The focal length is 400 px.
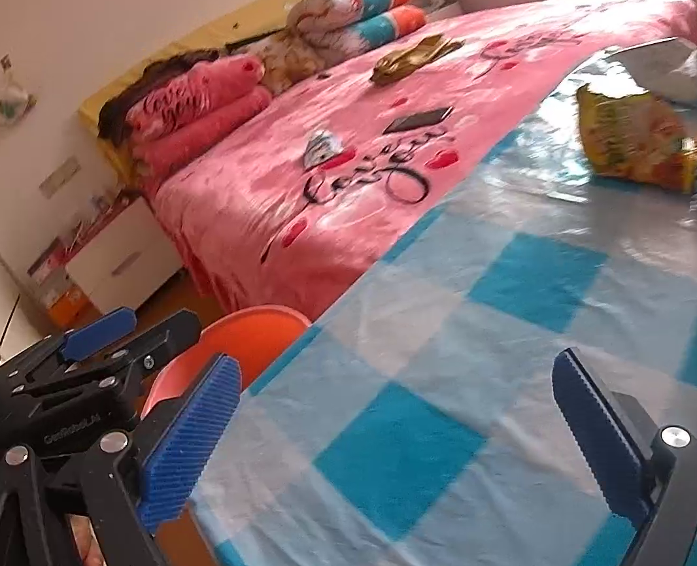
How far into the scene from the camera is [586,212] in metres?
0.200

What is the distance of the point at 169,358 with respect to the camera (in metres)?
0.169

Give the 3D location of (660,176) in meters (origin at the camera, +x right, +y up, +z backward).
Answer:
(0.180, 0.059, -0.176)

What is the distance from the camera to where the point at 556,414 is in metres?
0.136

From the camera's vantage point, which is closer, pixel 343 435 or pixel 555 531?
pixel 555 531

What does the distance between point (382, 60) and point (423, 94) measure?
13.54 inches

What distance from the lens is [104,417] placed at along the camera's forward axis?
0.401 feet

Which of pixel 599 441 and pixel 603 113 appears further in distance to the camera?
pixel 603 113

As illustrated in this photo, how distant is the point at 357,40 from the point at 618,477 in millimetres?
2111

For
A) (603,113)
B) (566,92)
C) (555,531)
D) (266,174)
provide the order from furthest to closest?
(266,174)
(566,92)
(603,113)
(555,531)

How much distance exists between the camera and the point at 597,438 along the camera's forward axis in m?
0.077

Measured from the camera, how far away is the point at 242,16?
193.8 centimetres

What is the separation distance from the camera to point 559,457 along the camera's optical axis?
0.405 ft

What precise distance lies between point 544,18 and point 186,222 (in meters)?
1.344

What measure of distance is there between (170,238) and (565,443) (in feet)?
5.987

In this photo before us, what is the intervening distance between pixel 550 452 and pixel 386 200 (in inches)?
16.77

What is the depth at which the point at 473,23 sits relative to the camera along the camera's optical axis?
137.7 centimetres

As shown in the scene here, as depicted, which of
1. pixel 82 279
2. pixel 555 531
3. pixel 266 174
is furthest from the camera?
pixel 82 279

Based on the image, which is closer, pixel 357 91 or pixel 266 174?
pixel 266 174

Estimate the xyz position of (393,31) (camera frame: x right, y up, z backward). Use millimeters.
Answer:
(203, 1321, -1814)

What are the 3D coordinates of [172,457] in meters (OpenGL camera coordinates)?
(-0.041, -0.041, -0.081)

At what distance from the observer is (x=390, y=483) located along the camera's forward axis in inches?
5.82

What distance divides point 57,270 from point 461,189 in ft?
6.424
